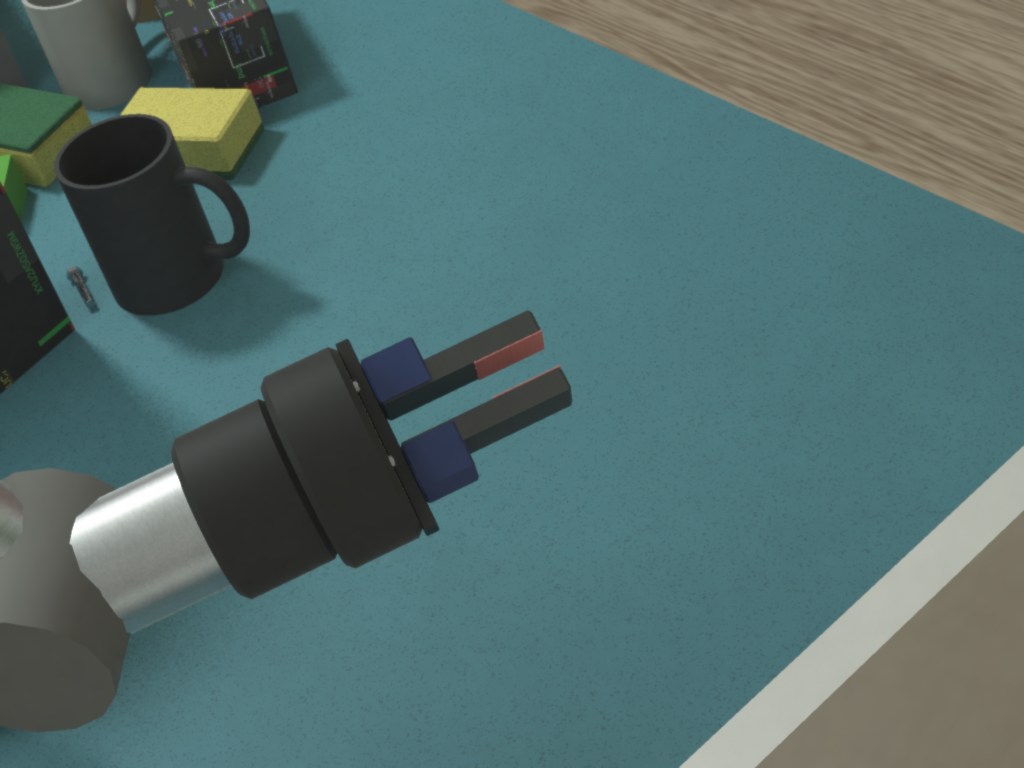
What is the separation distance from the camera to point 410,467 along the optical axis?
65.1 centimetres

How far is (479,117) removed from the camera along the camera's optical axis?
111.1 centimetres

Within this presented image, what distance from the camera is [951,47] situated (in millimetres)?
2302

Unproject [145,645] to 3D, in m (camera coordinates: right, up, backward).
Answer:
(-0.184, -0.132, -0.837)

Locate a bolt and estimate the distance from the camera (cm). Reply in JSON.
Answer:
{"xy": [80, 285], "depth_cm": 104.9}

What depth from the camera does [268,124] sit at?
1.15 meters

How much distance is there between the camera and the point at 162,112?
112.4 centimetres

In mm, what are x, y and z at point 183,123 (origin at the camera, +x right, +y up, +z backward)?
(-219, 174, -1109)

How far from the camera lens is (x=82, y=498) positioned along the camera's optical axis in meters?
0.65

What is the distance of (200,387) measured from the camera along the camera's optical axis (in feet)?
3.18

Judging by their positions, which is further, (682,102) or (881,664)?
(682,102)

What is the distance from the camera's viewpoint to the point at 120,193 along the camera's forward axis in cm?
96.0

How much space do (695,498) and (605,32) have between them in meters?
1.76

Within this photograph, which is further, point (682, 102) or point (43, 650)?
point (682, 102)

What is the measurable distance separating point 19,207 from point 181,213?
0.19 meters

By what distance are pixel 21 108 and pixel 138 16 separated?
0.445ft

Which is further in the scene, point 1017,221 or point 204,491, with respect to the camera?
point 1017,221

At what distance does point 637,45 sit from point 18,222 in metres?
1.61

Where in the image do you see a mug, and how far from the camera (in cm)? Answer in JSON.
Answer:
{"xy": [147, 213], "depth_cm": 97.5}
